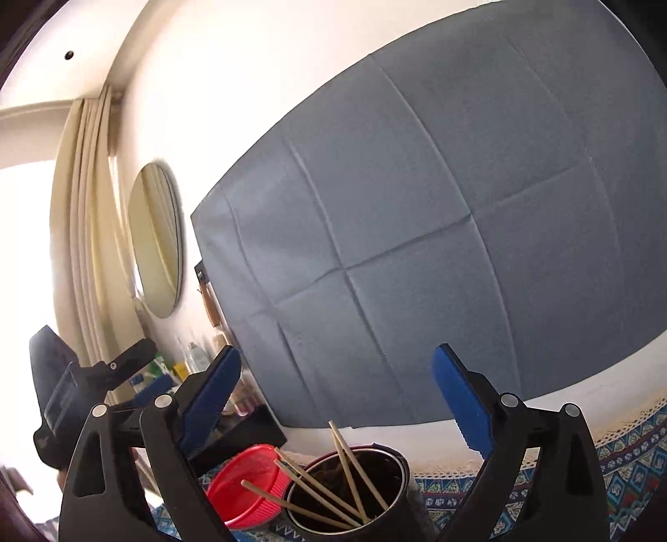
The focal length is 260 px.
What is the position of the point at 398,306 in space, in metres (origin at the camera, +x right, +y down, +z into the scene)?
(0.095, 0.042, 0.365)

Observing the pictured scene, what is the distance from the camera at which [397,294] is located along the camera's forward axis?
14.31 inches

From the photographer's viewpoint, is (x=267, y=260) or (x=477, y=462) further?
(x=267, y=260)

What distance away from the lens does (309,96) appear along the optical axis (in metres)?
0.363

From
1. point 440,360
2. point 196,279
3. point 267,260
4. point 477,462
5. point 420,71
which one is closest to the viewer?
point 440,360

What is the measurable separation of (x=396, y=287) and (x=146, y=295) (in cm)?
104.4

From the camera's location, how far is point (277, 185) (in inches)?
17.17

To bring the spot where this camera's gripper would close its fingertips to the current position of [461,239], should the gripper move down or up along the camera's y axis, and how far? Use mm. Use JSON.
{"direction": "up", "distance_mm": 86}

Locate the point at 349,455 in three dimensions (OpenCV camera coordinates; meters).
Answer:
(0.015, 0.160, 0.190)

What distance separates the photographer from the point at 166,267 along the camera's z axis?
721 millimetres

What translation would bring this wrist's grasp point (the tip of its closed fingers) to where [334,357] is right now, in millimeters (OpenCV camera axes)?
(2, 106, 319)

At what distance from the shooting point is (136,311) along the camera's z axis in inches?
36.53

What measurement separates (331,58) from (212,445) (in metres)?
0.828

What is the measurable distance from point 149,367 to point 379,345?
0.978 metres

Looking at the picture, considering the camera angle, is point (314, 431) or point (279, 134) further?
point (314, 431)

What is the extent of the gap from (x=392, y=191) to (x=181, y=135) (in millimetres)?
665

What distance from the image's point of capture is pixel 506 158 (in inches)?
9.64

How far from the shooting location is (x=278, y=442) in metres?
0.590

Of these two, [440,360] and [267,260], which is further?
[267,260]

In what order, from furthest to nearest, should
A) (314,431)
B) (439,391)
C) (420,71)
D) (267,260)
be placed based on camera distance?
(314,431) → (267,260) → (439,391) → (420,71)

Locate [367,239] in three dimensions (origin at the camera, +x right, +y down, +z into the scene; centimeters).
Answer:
(5.0, -5.6, 37.0)

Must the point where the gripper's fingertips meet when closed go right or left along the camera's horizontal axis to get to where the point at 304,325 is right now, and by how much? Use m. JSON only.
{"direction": "left", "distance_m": 0.054}

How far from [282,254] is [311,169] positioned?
16.2 cm

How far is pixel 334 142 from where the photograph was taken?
36.3 centimetres

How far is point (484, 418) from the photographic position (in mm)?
63

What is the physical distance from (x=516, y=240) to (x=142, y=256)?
46.52 inches

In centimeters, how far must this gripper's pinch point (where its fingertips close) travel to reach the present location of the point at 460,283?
25.0
